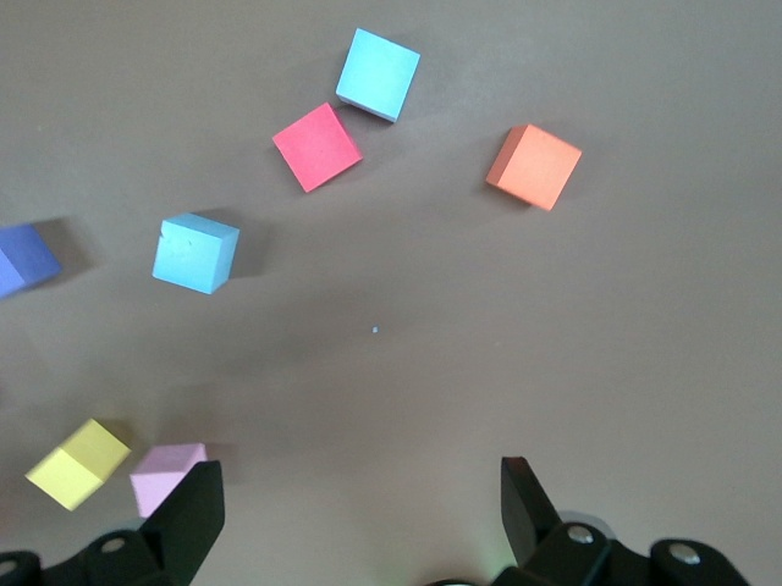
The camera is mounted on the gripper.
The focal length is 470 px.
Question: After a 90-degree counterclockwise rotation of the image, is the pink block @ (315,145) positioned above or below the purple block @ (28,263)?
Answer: Above.

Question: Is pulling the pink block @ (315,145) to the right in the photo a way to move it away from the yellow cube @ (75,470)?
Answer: Yes.

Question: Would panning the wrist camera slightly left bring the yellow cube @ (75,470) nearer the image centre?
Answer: Yes.

